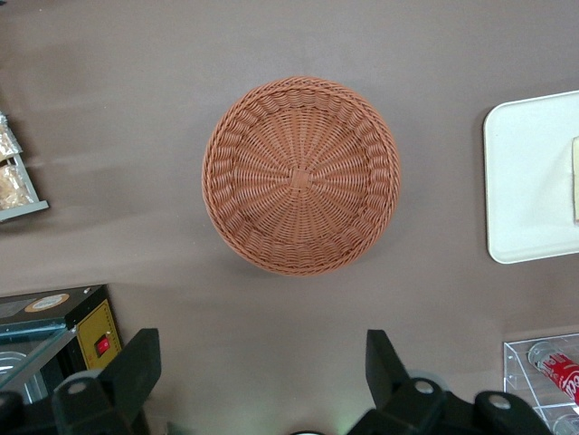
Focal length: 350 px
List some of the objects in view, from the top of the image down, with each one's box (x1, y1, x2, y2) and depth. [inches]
- round brown wicker basket: [203, 77, 400, 276]; 22.0 in
- white plastic tray: [484, 91, 579, 264]; 22.2 in
- gray rack: [0, 112, 49, 222]; 21.1 in
- clear plastic food package: [0, 113, 21, 161]; 20.8 in
- clear plastic food package: [0, 164, 33, 209]; 21.0 in
- clear acrylic box: [504, 334, 579, 429]; 25.7 in
- red coca-cola bottle: [528, 342, 579, 404]; 24.2 in

